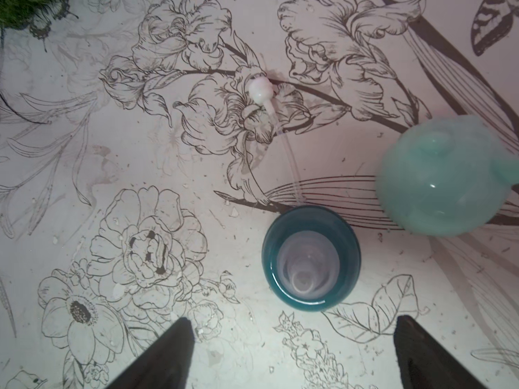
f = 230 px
what's the side-to-side gap from the fingers to the teal domed cap at pixel (448,174)
Measure in cm.
right: 7.6
From the fingertips, how far forward (along the gripper axis) is the teal domed cap at pixel (448,174)? Measure in cm. Leave out the unit.
4.6
